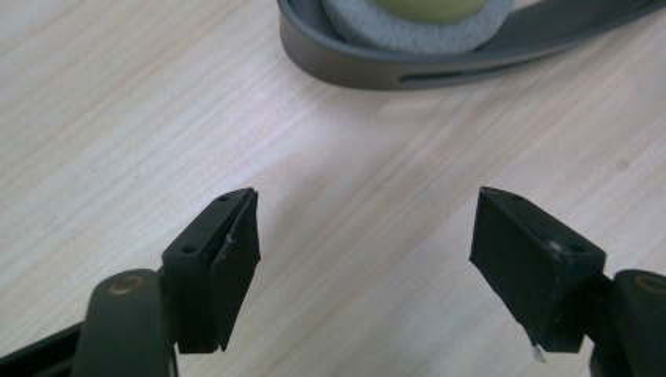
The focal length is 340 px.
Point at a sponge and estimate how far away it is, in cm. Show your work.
Position in the image: (371, 27)
Edge pixels: (335, 27), (498, 27)
Size in pixels = 498 - 335 = 163 px
Physical size: about 6.3 cm
Distance from the camera = focal length * physical size / size in pixels = 340 * 6.3 / 163 = 13.1 cm
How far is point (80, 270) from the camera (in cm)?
14.4
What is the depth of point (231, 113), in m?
0.147
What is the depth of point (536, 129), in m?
0.161
